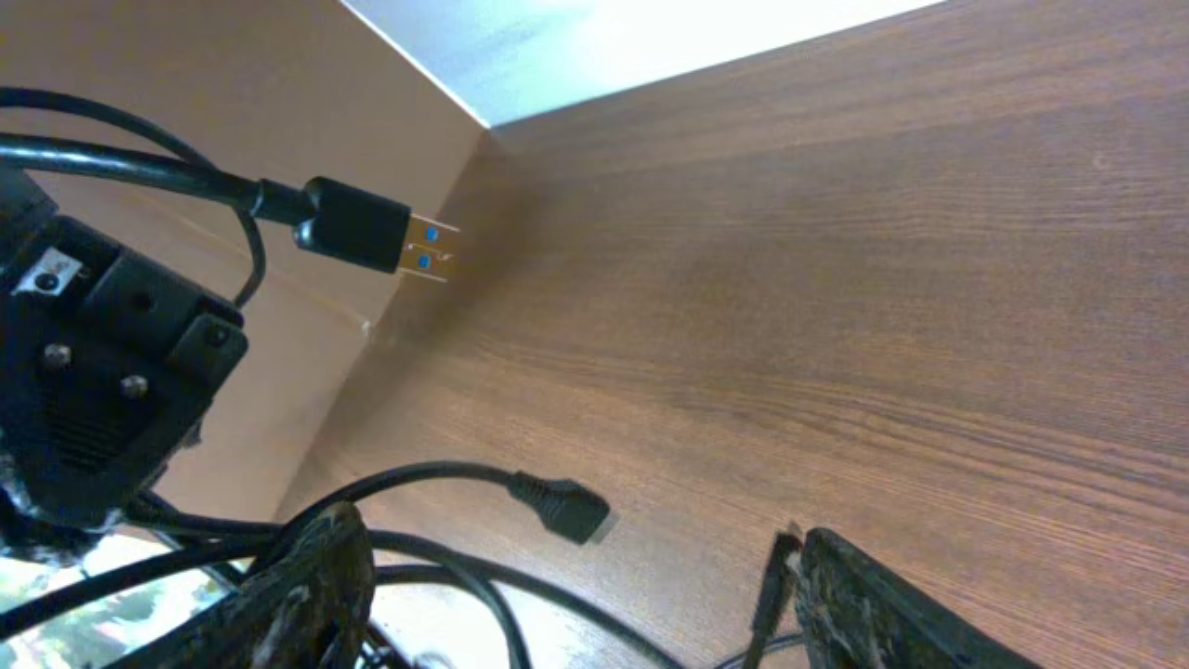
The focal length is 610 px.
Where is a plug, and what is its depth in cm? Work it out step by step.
Pixel: (571, 508)
Edge pixels: (548, 530), (572, 481)
Apparent size = √((572 - 548)² + (530 - 481)²) = 55 px
Actual size ≈ 4.8 cm
Depth = focal length × actual size / apparent size = 610 × 4.8 / 55 = 53.2 cm
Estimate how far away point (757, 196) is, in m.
0.575
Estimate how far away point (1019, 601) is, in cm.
31.2
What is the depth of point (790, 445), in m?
0.435
